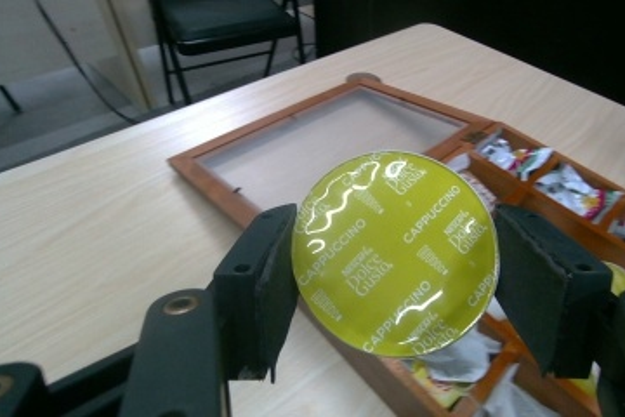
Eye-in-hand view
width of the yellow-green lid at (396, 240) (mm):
49
